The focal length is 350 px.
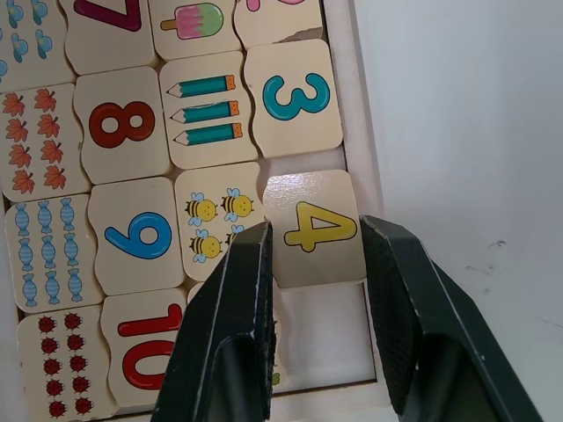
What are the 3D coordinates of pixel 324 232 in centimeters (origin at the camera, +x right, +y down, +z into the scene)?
(1.2, 0.6, 9.8)

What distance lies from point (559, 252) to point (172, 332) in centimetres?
12.9

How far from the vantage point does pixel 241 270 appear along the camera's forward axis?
0.075m

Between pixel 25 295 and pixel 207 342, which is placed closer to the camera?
pixel 207 342

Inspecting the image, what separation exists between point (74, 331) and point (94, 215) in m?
0.038

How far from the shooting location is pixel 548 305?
0.367 feet

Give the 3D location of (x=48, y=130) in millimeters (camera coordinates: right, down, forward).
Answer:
(-76, -26, 111)

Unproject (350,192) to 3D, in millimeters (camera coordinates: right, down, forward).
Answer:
(20, -5, 101)

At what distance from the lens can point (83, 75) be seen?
11.1cm

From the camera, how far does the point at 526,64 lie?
0.369ft

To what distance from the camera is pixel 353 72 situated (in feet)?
0.367

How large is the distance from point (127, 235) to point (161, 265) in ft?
0.048

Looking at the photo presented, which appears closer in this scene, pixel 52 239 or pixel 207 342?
pixel 207 342

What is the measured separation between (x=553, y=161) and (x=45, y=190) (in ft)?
0.549

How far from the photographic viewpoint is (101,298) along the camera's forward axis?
0.110 metres

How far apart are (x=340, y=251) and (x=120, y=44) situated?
0.096m

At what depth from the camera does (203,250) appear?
0.109m

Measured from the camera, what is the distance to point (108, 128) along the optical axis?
11.0 centimetres

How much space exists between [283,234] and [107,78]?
0.251ft

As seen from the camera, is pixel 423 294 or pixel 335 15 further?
pixel 335 15

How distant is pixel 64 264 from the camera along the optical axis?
11.0 centimetres
